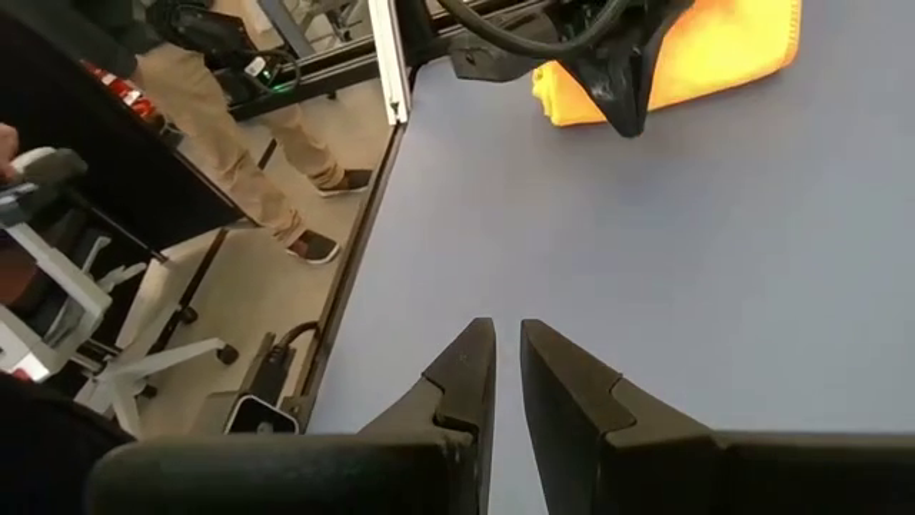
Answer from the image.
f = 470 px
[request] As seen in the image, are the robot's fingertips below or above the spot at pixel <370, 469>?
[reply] The robot's fingertips appear above the spot at pixel <370, 469> in the image.
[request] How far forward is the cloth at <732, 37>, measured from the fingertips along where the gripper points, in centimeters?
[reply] 23.0 cm forward.
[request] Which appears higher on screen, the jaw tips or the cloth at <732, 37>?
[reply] In the image, the cloth at <732, 37> appears higher than the jaw tips.
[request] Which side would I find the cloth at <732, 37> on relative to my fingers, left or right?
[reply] I'm going with right.
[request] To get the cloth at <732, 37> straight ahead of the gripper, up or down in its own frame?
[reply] It's up.
